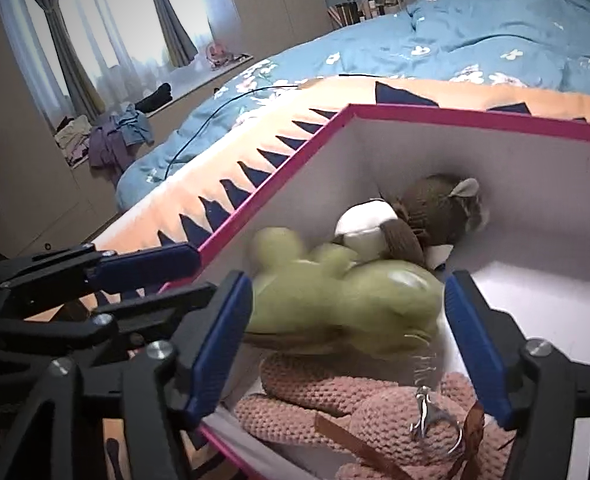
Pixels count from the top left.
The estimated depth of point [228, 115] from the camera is 94.4 cm.
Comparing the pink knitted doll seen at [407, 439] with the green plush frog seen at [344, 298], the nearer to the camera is the pink knitted doll.
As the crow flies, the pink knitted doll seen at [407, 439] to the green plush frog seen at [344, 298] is 8.0 cm.
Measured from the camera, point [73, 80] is 178.4 cm away.
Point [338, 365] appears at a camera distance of 21.5 cm.
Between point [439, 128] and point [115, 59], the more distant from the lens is point [115, 59].
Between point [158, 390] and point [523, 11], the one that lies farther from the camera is point [523, 11].
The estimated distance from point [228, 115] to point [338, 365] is 86.5 cm.
